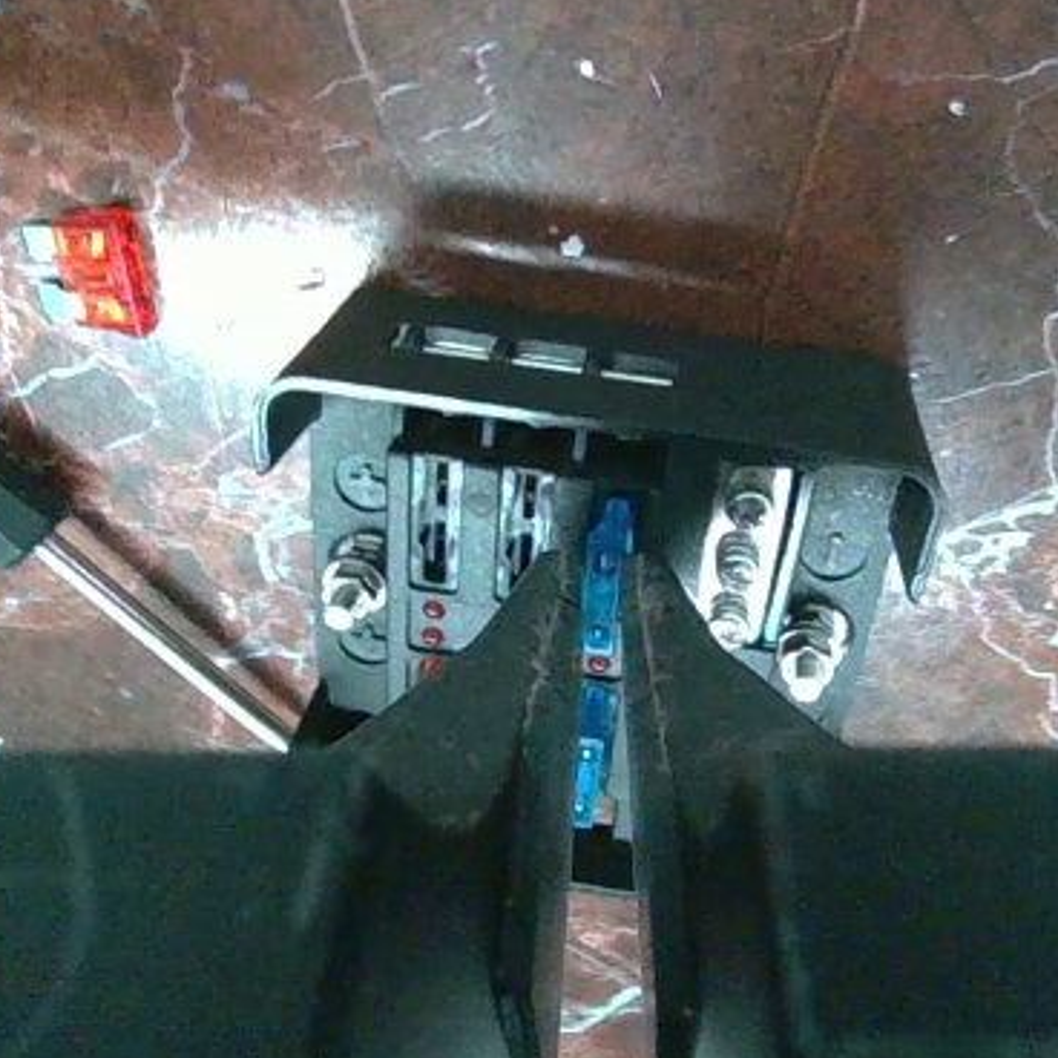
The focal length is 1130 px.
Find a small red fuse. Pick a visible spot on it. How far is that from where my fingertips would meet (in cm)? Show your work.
Where the fingertips would meet: pixel (568, 575), depth ≈ 14.9 cm
Small red fuse: pixel (96, 263), depth ≈ 16.8 cm
Forward = object depth - fingertip depth = 16.8 - 14.9 = 1.9 cm
Right of the fingertips ≈ -7.1 cm
Down from the fingertips ≈ -4.4 cm
Distance = sqrt(forward^2 + right^2 + down^2) = sqrt(1.9^2 + (-7.1)^2 + (-4.4)^2) = 8.6 cm
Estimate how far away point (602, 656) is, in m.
0.164
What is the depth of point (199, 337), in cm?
17.6
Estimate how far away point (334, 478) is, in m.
0.168
